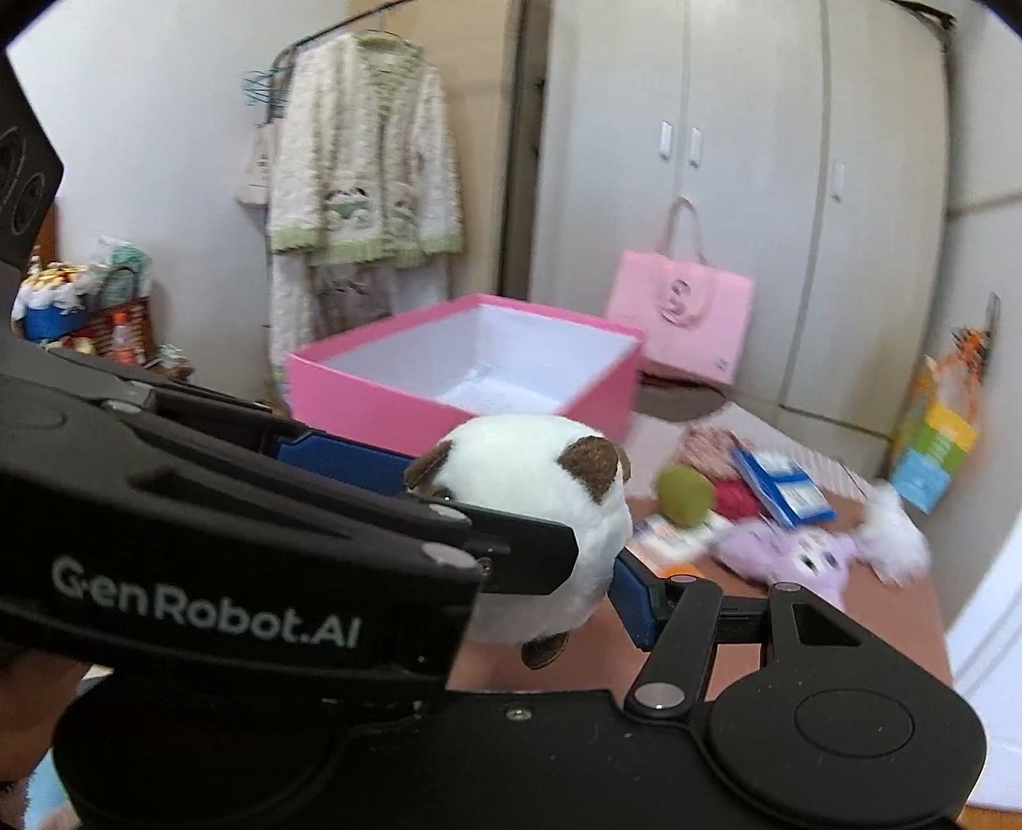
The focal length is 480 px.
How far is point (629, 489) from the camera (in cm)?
41.3
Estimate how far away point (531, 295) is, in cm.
122.5
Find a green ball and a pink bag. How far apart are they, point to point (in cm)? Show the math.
Green ball: at (686, 494), depth ≈ 32.7 cm
Pink bag: at (694, 309), depth ≈ 97.2 cm
Difference in the image plane ≈ 43.7 cm
Depth difference = 97.2 − 32.7 = 64.5 cm
Distance = √(difference in the image plane² + depth difference²) = √(43.7² + 64.5²) = 77.9 cm
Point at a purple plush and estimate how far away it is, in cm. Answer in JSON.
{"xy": [768, 554], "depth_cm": 30.0}
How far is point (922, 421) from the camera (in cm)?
62.1
